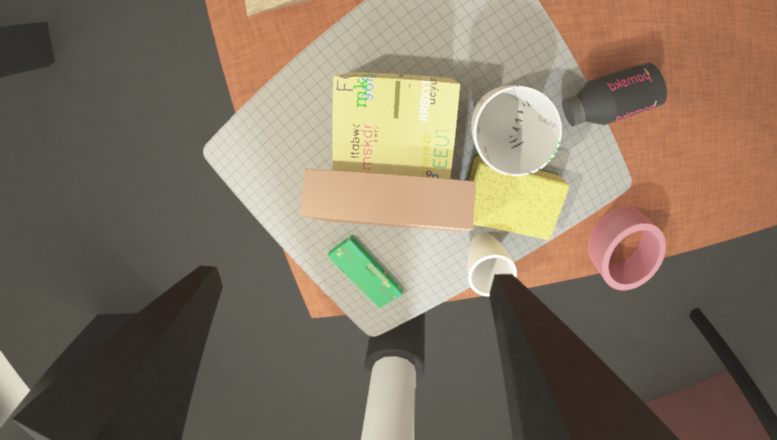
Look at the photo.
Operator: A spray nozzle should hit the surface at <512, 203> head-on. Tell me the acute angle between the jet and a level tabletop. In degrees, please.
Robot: 90
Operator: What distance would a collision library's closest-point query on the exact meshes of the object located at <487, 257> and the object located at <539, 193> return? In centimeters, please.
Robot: 1.6
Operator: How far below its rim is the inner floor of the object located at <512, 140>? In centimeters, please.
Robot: 7.6
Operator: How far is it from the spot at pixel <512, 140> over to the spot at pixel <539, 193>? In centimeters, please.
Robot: 6.2
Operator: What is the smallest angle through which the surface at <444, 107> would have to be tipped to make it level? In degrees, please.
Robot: 0
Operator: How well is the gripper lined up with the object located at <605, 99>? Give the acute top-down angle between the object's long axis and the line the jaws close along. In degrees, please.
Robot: 25
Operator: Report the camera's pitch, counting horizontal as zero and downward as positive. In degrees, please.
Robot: 64
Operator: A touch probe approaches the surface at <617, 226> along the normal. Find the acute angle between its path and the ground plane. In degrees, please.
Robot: 0
